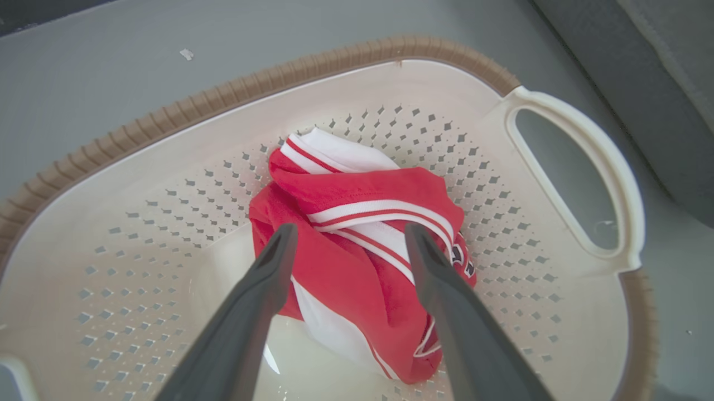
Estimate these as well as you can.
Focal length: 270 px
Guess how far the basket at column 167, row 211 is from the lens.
About 6.6 in.
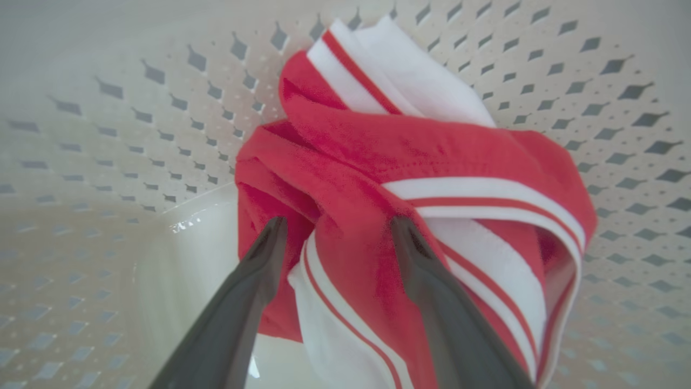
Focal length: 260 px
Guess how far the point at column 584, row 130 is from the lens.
About 4.3 in.
